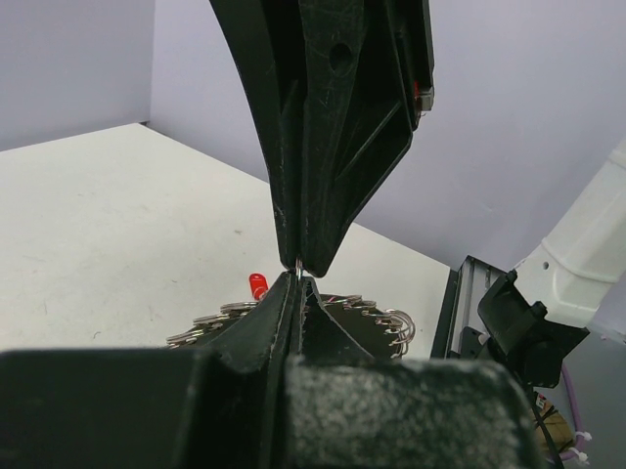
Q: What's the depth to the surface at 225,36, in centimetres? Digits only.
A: 13.4
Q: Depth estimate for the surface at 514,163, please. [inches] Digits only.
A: 23.7
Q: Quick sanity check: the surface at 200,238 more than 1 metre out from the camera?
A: nope
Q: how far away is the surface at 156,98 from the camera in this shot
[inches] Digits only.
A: 32.9
